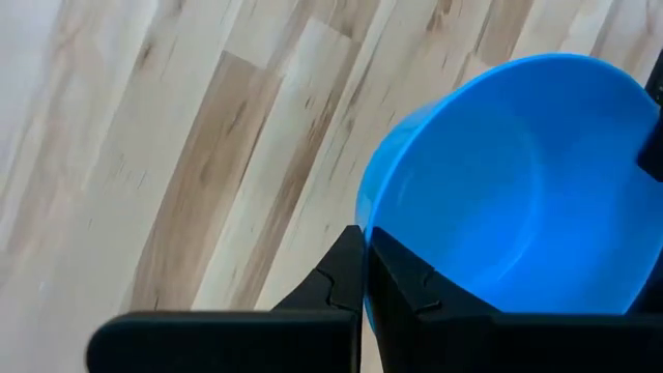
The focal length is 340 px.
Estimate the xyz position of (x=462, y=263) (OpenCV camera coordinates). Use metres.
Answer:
(0.058, 0.033, 0.151)

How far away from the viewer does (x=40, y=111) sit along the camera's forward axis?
19.8 centimetres

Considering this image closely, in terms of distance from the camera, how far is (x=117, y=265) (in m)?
0.225

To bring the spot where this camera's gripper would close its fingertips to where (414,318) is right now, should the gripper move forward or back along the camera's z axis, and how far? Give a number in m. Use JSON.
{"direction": "back", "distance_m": 0.051}

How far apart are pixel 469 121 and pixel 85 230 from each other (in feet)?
0.775

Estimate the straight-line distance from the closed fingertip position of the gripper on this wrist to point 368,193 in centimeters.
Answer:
1.8

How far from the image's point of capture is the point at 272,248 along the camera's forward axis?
0.259 m

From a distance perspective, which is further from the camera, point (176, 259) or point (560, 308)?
point (176, 259)

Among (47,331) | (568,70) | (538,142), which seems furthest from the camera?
(47,331)

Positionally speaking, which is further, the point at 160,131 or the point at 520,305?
the point at 160,131

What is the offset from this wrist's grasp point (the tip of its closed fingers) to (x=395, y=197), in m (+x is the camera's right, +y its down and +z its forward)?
(0.014, -0.016, 0.021)

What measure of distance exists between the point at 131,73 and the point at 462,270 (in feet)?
0.736

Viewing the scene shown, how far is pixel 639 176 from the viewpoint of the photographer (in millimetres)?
126

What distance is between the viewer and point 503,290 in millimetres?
153

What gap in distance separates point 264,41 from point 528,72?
17.8 cm

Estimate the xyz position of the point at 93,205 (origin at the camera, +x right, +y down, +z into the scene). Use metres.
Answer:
(-0.155, 0.010, 0.215)

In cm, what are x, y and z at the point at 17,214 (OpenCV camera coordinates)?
(-19.3, 1.5, 20.2)

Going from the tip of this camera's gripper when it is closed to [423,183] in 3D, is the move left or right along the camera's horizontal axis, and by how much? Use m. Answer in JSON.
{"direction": "right", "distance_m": 0.026}

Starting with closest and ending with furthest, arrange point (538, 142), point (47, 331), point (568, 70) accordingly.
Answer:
point (568, 70), point (538, 142), point (47, 331)

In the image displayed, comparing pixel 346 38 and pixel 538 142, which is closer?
pixel 538 142

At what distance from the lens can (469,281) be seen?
153 millimetres

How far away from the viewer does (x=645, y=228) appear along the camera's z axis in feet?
0.424

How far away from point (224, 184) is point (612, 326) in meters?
0.232

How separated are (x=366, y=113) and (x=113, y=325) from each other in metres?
0.249

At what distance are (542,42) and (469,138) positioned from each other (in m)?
0.260

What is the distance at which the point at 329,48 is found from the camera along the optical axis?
0.249m

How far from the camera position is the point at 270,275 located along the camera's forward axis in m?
0.262
